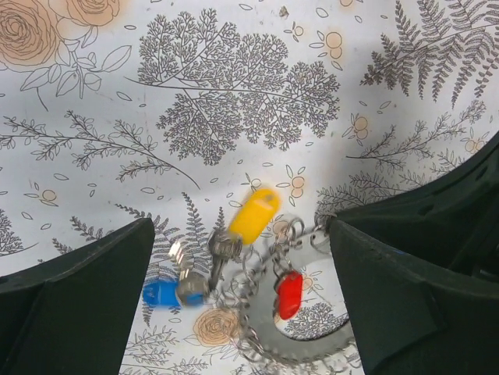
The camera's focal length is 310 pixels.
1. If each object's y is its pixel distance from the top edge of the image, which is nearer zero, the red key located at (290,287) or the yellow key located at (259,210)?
the yellow key
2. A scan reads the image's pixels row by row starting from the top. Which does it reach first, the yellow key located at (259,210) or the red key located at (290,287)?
the yellow key
